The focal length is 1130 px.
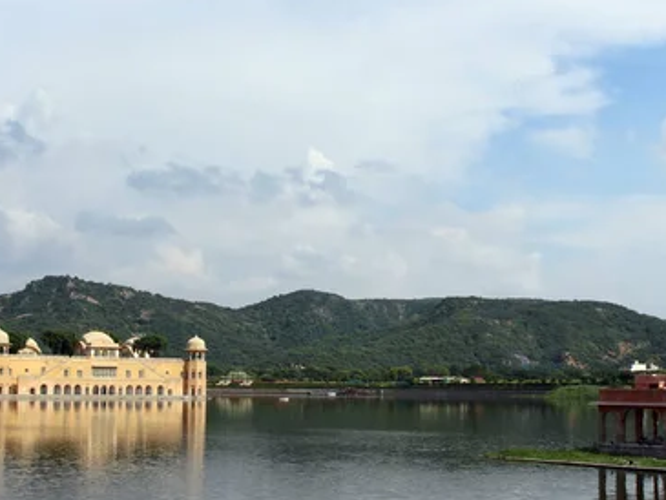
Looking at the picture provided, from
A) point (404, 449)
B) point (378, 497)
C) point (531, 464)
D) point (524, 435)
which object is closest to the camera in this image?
point (378, 497)

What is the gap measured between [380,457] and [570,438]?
16874mm

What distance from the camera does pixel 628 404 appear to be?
54.3 meters

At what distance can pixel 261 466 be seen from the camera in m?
55.2

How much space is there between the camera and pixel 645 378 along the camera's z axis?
54788 mm

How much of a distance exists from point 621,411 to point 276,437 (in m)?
27.3

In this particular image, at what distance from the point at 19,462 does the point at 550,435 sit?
121ft

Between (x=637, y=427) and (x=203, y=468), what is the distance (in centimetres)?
2140

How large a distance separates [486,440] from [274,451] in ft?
52.4

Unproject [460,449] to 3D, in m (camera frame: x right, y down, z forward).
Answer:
(7.38, 11.54, 64.87)

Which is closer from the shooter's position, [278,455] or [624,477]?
[624,477]

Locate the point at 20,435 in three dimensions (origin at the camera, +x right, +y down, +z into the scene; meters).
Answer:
(-20.14, 11.97, 73.93)

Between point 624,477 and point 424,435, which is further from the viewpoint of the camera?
point 424,435

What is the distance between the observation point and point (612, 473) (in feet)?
161

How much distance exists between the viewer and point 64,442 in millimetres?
68484

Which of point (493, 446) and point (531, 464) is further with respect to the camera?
point (493, 446)

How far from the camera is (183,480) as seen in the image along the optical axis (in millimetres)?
48290

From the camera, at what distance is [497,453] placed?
5889 centimetres

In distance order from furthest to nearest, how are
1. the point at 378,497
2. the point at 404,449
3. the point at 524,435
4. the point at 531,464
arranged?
1. the point at 524,435
2. the point at 404,449
3. the point at 531,464
4. the point at 378,497

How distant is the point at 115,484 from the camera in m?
46.5

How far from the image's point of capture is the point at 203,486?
46489 mm

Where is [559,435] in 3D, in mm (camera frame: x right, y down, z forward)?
(15376, 12589, 76036)

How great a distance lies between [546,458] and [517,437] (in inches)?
877
